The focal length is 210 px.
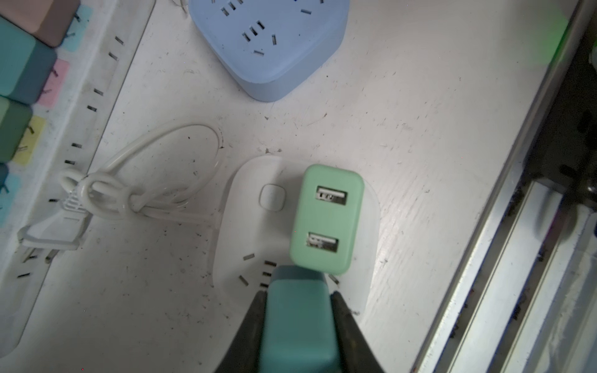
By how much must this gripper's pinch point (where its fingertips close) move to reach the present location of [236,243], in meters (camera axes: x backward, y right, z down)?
(-0.038, -0.037, -0.015)

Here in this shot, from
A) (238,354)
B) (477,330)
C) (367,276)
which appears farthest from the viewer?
(477,330)

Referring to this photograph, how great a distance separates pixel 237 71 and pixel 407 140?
0.133m

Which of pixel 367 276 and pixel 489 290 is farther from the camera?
pixel 489 290

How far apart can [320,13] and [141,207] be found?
189 millimetres

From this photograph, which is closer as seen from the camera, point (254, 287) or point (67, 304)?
point (254, 287)

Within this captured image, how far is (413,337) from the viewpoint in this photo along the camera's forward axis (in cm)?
14.8

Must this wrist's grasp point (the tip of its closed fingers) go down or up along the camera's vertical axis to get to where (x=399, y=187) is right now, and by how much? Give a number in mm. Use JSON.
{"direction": "up", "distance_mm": 47}

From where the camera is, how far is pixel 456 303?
14.9 centimetres

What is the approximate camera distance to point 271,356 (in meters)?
0.065

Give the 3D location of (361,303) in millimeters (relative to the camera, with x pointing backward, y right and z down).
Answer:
(-124, 38, 68)

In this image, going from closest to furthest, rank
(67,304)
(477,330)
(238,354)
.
(238,354) < (477,330) < (67,304)

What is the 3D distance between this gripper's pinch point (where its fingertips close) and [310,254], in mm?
26

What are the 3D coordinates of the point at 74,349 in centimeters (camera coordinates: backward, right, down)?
(-16.4, -17.4, 12.3)

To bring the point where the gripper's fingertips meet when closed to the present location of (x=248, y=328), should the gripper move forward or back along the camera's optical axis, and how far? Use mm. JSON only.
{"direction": "back", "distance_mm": 23}

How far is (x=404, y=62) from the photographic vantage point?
166 millimetres

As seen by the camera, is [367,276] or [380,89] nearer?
[367,276]

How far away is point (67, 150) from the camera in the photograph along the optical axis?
156mm

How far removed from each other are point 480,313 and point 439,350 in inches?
1.47

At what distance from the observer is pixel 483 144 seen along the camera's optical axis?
0.156 m

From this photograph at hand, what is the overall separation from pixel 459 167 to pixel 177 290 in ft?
0.761

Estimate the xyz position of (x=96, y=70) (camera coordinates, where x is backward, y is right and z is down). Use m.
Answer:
(-0.158, -0.151, -0.079)

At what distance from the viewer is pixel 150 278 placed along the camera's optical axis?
16.4cm

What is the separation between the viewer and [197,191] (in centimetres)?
16.8

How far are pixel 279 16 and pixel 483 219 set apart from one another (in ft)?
0.649

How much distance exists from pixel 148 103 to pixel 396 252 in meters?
0.229

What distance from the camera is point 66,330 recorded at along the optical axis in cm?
16.5
